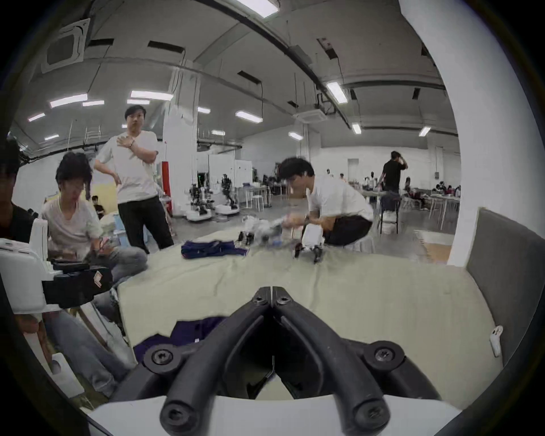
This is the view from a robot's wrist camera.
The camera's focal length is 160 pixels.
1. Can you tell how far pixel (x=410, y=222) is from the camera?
It's roughly 123 inches from the lens.
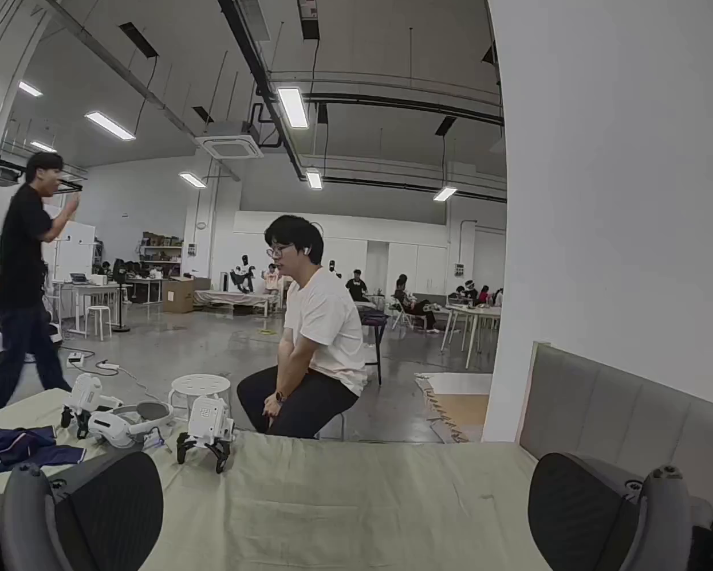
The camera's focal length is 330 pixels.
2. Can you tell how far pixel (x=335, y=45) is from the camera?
It's roughly 196 inches from the lens.
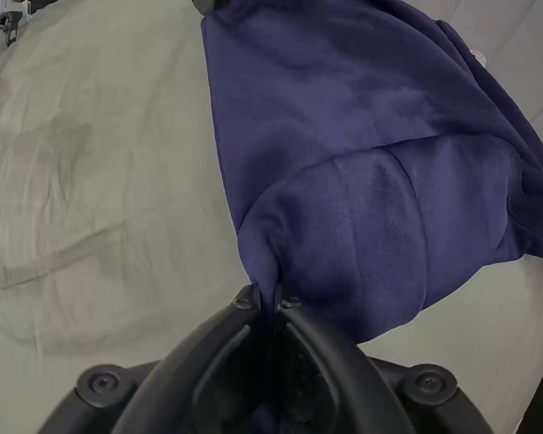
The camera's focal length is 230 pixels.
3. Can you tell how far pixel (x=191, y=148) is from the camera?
It's roughly 5 inches from the lens.
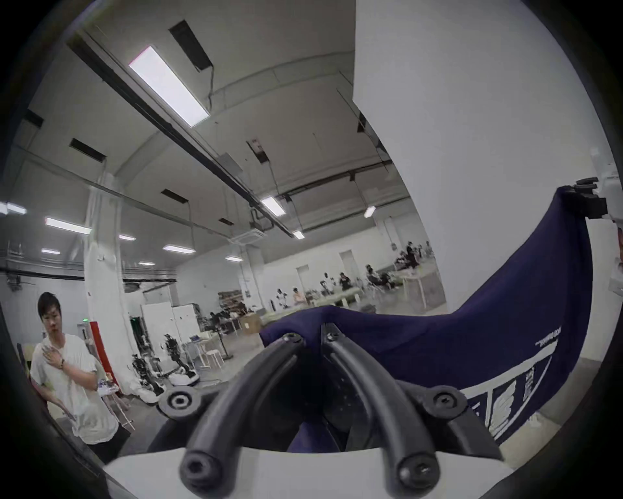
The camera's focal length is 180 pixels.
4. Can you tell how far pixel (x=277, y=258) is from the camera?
It's roughly 342 inches from the lens.
